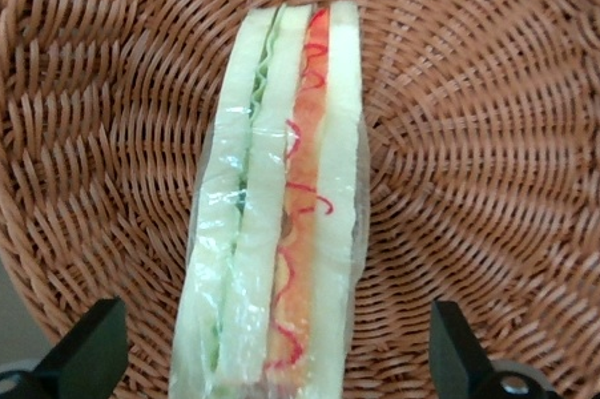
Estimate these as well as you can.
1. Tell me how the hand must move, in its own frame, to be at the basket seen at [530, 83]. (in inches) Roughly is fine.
4 inches to the right; 3 inches up; 3 inches forward.
